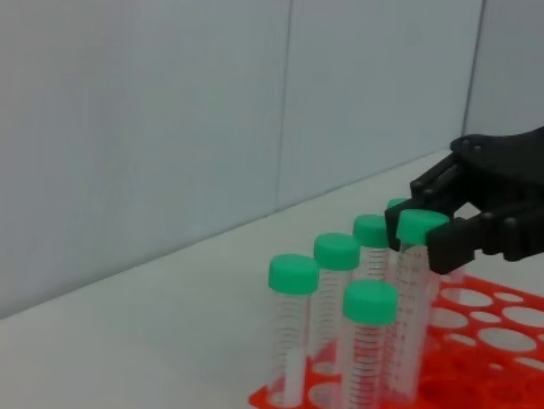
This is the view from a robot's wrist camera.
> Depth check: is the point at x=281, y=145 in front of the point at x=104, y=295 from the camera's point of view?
no
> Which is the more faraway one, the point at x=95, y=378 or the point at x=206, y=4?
the point at x=206, y=4
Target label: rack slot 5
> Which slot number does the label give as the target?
The label gives rack slot 5.
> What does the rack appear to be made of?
It appears to be made of plastic.
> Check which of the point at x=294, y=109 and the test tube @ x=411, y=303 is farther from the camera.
the point at x=294, y=109
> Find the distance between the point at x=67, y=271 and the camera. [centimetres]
55.5 centimeters
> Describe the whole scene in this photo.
A black robotic gripper reaches in from the right and holds one of several clear tubes with green caps. The tubes stand in a red rack with round holes, many of them empty. The rack sits on a pale surface in front of plain, light grey panels.
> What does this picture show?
It shows a black gripper grasping a green-capped clear tube among others in a red rack.
